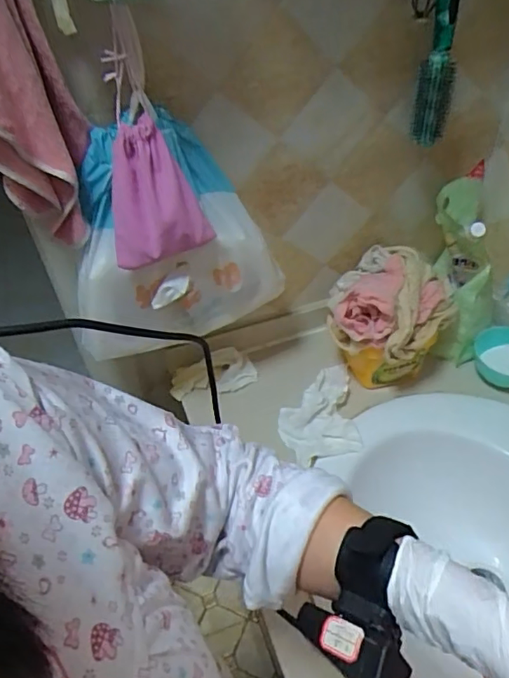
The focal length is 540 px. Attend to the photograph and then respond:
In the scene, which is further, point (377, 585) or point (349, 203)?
point (349, 203)

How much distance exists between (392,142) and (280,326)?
1.074ft

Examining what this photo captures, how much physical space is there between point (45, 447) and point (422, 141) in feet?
2.041

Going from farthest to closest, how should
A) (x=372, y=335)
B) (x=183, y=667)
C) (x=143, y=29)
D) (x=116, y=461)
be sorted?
(x=372, y=335)
(x=143, y=29)
(x=116, y=461)
(x=183, y=667)

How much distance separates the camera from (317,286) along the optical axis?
34.32 inches

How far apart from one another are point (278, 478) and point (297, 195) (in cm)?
46.5

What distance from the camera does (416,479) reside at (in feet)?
2.431

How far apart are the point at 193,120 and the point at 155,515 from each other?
45.6cm

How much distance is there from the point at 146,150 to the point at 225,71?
12.0 centimetres

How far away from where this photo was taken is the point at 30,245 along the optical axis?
2.124 feet

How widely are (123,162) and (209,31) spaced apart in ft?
0.468

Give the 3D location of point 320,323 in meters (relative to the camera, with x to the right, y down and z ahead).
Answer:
(0.110, -0.026, 0.913)

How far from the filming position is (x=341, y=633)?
0.327 m

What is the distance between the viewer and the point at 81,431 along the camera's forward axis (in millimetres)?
297

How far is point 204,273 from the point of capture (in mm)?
661

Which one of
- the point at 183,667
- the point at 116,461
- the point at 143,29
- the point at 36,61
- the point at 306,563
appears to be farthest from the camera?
the point at 143,29

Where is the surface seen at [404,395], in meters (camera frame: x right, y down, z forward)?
(0.225, 0.085, 0.817)

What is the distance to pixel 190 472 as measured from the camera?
0.362 m

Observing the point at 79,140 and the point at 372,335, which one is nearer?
the point at 79,140

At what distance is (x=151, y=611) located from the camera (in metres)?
0.288

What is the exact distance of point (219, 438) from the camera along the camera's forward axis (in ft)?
1.384

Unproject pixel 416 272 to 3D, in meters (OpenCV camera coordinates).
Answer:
(0.213, -0.088, 0.717)

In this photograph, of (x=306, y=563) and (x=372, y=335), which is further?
(x=372, y=335)
